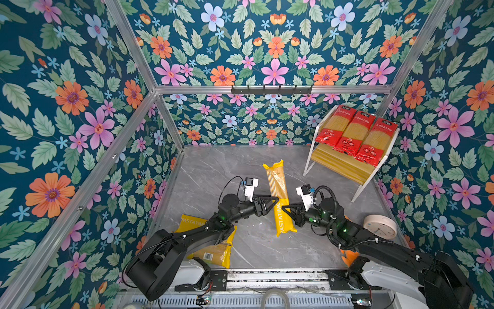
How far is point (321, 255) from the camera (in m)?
0.820
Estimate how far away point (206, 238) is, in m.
0.568
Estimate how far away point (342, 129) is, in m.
0.802
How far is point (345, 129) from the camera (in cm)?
80.8
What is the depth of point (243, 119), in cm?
112.0
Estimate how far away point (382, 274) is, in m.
0.578
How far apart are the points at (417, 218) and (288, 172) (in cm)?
62.6
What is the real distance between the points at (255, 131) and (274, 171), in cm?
50.9
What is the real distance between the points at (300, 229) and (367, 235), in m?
0.371
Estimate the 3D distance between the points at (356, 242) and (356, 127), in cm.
47.6
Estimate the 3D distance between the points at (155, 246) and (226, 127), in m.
0.830
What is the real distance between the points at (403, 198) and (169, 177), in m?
1.275
